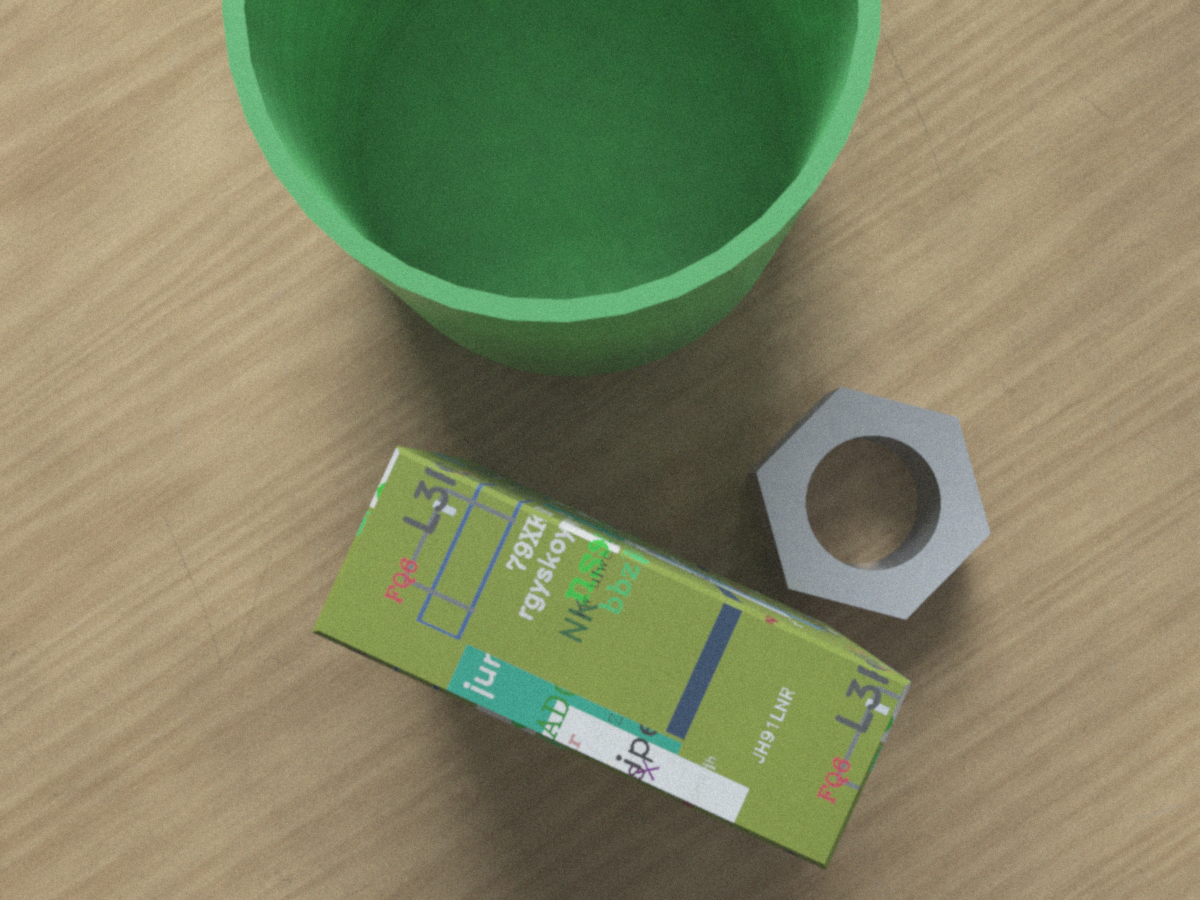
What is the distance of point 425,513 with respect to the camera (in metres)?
0.19

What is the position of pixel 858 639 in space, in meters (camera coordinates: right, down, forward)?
(0.051, 0.038, 0.278)

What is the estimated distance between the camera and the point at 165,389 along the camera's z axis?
0.922ft

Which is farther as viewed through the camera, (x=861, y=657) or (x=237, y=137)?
(x=237, y=137)

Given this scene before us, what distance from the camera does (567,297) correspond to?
0.906 ft

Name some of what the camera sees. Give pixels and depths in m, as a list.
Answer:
- box [614, 650]: 0.193 m

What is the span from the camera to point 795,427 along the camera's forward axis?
0.885ft

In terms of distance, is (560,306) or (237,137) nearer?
(560,306)

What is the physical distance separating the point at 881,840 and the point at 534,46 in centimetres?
17.1

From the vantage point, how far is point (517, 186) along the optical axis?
0.28 meters

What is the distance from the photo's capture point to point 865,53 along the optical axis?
7.36 inches

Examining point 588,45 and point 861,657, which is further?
point 588,45

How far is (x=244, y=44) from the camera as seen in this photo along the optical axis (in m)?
0.19

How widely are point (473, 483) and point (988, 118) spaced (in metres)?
0.15

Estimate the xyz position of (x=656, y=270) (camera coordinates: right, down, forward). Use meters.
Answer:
(0.011, -0.035, 0.276)

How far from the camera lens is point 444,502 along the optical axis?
0.19 metres

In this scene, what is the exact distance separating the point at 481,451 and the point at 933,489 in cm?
8.8

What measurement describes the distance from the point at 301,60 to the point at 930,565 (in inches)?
5.54
